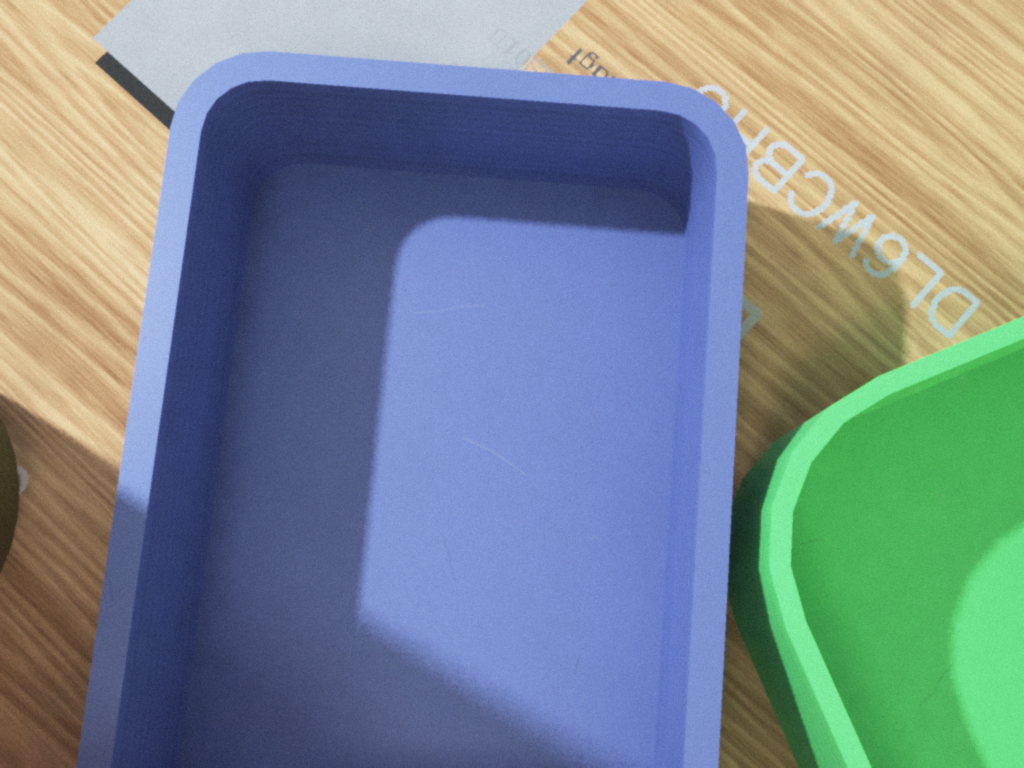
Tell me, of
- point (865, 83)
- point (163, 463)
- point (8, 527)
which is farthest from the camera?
point (865, 83)

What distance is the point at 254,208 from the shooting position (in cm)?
26.7

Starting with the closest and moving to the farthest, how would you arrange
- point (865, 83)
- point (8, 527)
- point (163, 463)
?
point (163, 463)
point (8, 527)
point (865, 83)

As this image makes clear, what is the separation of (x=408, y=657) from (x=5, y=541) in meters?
0.090

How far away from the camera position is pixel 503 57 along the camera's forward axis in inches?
10.88

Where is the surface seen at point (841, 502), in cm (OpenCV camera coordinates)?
(7.1, 2.6, 25.4)

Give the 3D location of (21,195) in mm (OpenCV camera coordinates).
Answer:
(-113, -43, 271)

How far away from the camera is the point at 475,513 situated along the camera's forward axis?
25.4 centimetres

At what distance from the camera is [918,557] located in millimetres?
252

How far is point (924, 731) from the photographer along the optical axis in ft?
0.804

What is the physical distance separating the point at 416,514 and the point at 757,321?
0.087 m

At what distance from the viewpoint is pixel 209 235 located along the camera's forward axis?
235mm

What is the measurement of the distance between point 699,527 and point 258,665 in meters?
0.101

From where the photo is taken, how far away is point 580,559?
252 mm

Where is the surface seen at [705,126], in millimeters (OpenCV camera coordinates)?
(37, -49, 224)

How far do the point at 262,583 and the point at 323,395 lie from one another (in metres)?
0.042

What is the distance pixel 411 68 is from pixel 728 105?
8.5cm

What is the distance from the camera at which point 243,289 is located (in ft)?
0.864

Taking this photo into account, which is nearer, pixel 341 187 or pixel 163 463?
pixel 163 463

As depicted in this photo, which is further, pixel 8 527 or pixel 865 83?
pixel 865 83

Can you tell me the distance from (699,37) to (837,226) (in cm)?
5.5

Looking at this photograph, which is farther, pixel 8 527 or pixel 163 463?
pixel 8 527

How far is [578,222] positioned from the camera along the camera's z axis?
0.266 metres
